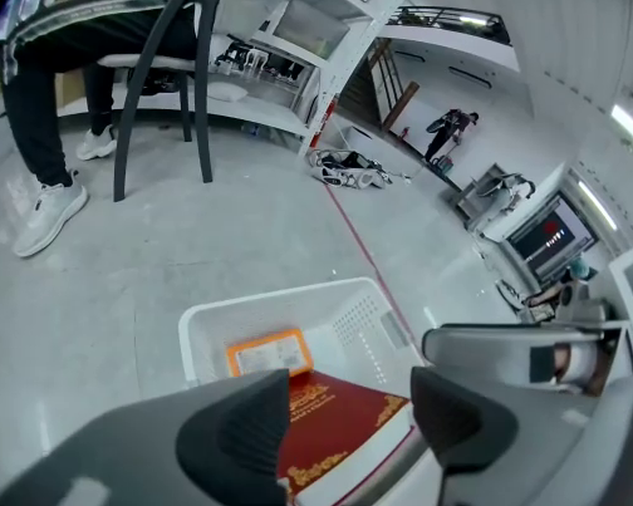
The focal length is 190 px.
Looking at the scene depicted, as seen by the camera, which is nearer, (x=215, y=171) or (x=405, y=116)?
(x=215, y=171)

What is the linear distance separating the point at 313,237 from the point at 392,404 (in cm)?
62.2

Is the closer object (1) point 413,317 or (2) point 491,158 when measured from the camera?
(1) point 413,317

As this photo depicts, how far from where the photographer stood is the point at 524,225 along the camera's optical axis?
3647 mm

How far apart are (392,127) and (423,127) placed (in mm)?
1010

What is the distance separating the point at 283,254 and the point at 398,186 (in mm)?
1779

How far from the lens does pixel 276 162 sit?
1.053 meters

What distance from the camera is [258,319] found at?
0.307 m

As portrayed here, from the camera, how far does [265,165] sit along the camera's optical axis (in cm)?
98.3

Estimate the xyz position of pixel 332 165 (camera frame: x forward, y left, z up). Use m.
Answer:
(1.159, -0.087, 0.559)

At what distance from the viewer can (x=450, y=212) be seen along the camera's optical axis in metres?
2.553

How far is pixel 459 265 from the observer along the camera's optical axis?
4.092ft

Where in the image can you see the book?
[338, 426]

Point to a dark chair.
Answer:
(204, 80)

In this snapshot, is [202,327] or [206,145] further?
[206,145]

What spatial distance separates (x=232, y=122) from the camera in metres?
1.240

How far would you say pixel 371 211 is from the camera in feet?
3.696

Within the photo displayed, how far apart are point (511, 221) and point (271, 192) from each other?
4973 mm

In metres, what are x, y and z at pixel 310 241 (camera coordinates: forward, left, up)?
(0.718, 0.022, 0.043)
